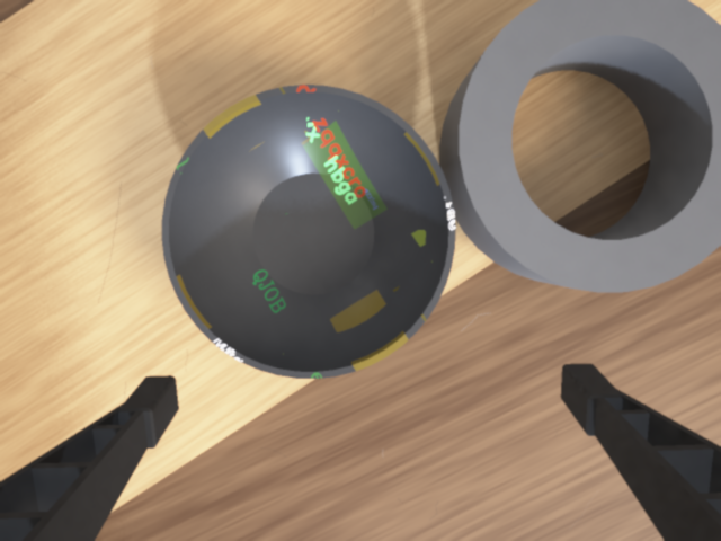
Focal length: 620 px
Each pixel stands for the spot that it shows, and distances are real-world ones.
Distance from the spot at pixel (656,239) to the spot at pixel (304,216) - 14.2 cm
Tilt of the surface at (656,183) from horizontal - 90 deg
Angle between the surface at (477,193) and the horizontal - 1 deg
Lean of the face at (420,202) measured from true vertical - 39 deg
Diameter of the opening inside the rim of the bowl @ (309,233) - 10.9 cm
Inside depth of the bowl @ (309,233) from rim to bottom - 3.2 cm
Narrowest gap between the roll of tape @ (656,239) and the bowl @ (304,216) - 0.4 cm
